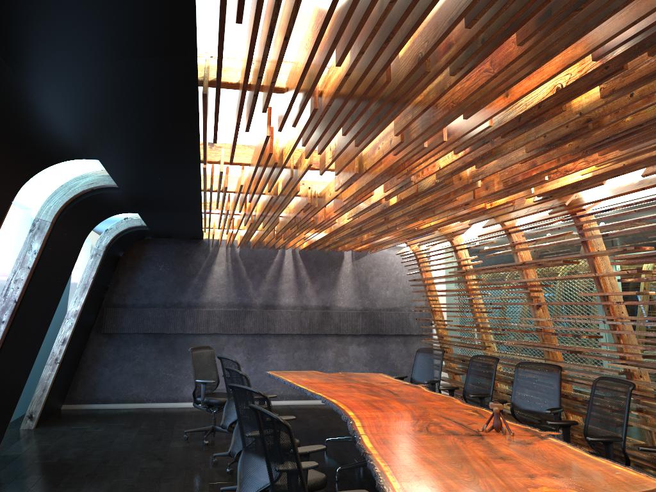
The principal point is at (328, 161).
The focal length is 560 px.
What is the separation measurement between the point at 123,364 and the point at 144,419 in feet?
4.68

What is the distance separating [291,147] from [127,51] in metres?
1.51

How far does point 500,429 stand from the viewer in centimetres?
469

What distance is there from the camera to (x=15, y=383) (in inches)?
258

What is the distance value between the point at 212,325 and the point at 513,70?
30.6 feet

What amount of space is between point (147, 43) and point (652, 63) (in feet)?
7.92

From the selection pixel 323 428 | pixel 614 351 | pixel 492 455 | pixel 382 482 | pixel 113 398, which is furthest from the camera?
pixel 113 398

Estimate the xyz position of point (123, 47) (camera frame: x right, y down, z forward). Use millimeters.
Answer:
(-1012, -569, 2788)

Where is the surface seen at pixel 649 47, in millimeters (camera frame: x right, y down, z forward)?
(1373, -487, 2401)

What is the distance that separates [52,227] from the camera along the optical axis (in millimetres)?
6092

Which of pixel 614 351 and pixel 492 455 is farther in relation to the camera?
pixel 614 351

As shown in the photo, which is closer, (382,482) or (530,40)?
(530,40)

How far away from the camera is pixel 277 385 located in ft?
35.2

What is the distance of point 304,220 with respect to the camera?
7531mm

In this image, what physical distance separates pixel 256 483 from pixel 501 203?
11.8ft

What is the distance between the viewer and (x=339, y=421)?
9.23m

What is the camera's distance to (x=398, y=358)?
37.2 ft

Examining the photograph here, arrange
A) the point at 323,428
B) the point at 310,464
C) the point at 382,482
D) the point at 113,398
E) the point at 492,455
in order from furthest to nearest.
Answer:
the point at 113,398, the point at 323,428, the point at 492,455, the point at 310,464, the point at 382,482

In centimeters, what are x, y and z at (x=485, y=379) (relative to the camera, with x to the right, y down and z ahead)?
(201, 277, 714)

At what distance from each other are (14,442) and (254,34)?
771cm

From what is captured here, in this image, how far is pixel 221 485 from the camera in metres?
5.84

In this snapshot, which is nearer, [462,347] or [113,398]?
[462,347]

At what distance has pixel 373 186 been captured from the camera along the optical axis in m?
5.37
